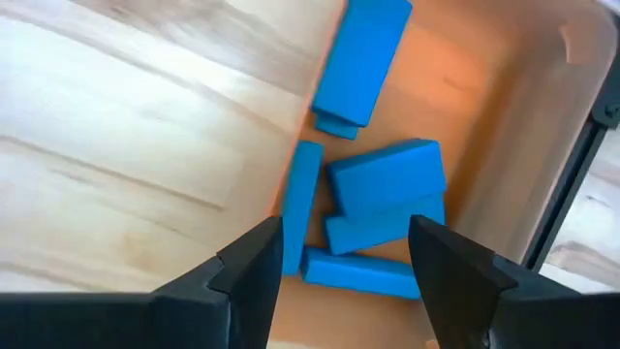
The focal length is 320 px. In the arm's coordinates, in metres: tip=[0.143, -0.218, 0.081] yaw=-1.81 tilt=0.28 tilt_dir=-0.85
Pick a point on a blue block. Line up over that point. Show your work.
Blue block: at (364, 274)
Going straight down, the gripper lands at: (314, 196)
Offset right in the picture ≈ 0.031 m
Offset up in the picture ≈ -0.049 m
Picture right, in the arm's axes = (cos(yaw), sin(yaw)) = (cos(-1.81), sin(-1.81)) = (-0.237, -0.972)
Picture up, in the arm's axes = (-sin(yaw), cos(yaw)) = (0.972, -0.237)
Move = offset right · picture right + offset up · picture up = 0.031 · (-0.237, -0.972) + (-0.049) · (0.972, -0.237) = (-0.055, -0.019) m
New position = tip + move = (0.143, -0.218) + (-0.055, -0.019) = (0.088, -0.237) m
Length of the move = √((-0.055)² + (-0.019)²) = 0.058 m
Already lined up (within 0.02 m)? 0.058 ≥ 0.02, so no
